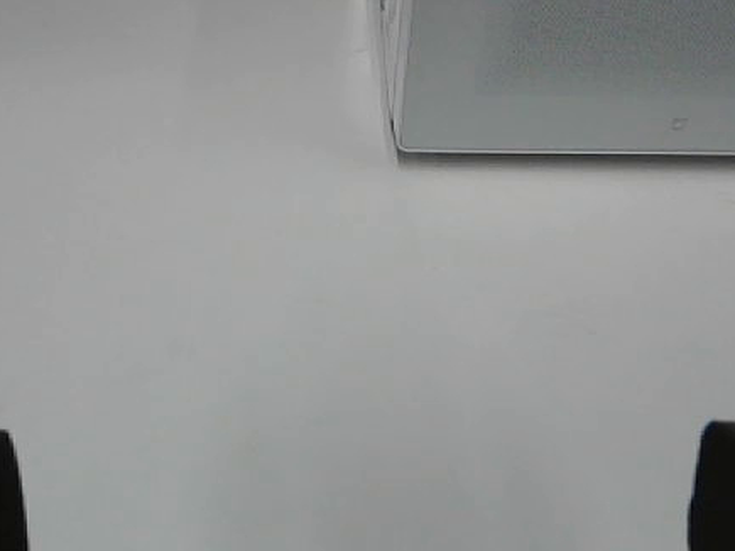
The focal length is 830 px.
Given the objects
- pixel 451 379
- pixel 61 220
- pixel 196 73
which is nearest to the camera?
pixel 451 379

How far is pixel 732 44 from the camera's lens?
0.469 meters

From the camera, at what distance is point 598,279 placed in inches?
18.64

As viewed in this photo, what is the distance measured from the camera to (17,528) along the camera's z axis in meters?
0.119

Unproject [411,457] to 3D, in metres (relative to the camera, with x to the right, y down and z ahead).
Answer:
(0.021, 0.087, 0.398)

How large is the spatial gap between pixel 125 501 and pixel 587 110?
1.104ft

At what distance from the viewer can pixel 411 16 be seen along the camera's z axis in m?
0.459

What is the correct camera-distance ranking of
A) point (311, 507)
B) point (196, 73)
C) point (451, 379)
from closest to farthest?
1. point (311, 507)
2. point (451, 379)
3. point (196, 73)

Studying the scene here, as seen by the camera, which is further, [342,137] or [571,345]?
[342,137]

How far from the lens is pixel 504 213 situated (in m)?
0.507

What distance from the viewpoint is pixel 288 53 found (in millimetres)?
618

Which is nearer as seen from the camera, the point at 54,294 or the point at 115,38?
the point at 54,294

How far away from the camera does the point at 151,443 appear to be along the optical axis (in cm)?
40.0

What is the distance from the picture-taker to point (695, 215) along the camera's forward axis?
508mm

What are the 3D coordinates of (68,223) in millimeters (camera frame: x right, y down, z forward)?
(-177, -31, 496)

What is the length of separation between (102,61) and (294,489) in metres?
0.371

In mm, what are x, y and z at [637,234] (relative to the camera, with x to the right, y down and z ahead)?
(161, -25, 498)

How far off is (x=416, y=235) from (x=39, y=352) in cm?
21.8

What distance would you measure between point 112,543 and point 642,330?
28.6cm

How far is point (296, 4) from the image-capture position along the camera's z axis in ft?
2.170

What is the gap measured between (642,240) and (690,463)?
0.145 m

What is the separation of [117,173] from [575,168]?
0.954 feet

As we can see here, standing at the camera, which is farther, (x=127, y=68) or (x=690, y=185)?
(x=127, y=68)
